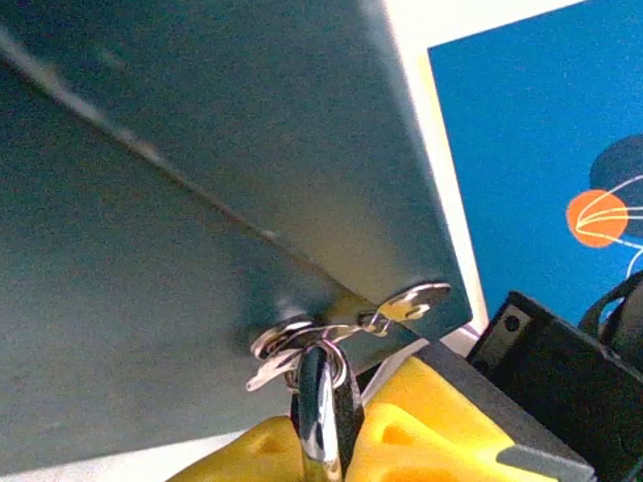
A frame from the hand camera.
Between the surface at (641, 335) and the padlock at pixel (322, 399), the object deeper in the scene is the surface at (641, 335).
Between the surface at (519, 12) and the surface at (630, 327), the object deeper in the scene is the surface at (519, 12).
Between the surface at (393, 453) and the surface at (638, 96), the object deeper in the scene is the surface at (638, 96).
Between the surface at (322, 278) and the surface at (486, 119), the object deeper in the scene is the surface at (486, 119).
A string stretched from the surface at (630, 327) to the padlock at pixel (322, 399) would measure 8 in.
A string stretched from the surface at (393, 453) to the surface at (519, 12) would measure 24 in.
